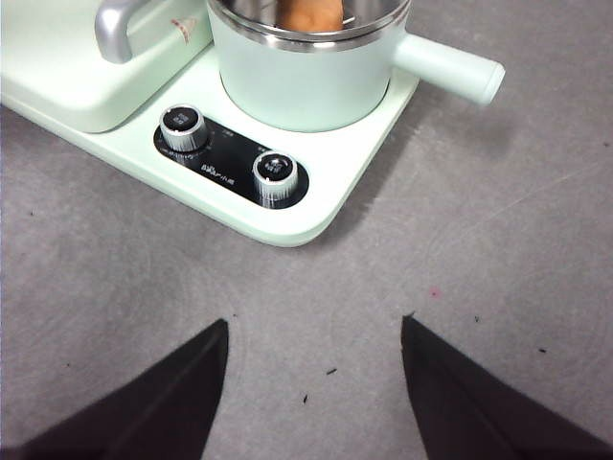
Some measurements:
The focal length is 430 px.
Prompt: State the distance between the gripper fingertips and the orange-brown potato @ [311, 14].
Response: 26.9cm

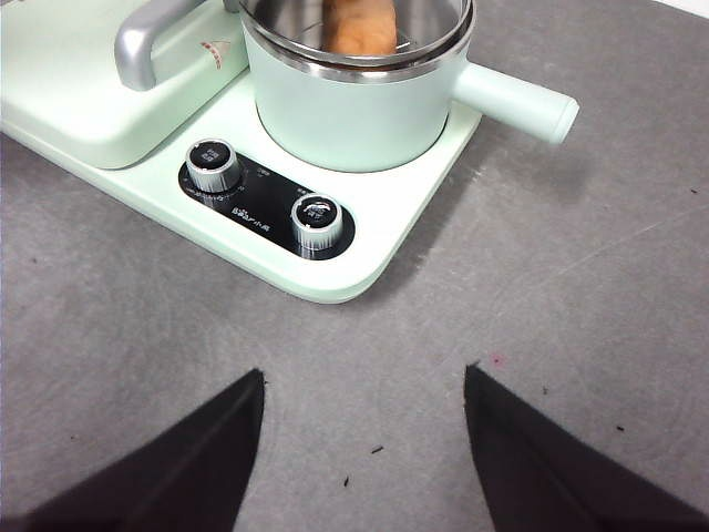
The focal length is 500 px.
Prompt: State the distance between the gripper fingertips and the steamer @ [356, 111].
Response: 23.2cm

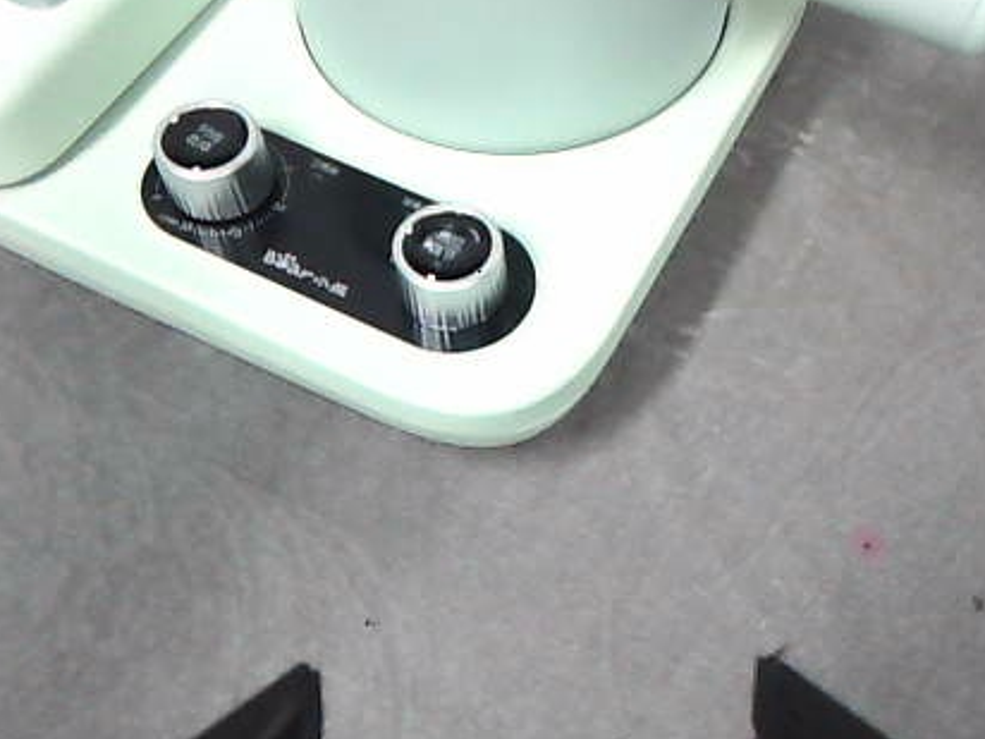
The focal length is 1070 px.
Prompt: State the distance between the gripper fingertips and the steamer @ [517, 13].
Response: 23.7cm

